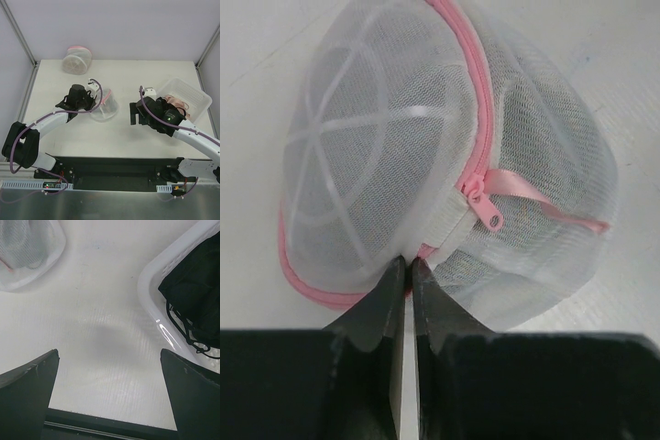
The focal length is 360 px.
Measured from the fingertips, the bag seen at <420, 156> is 5 centimeters away.
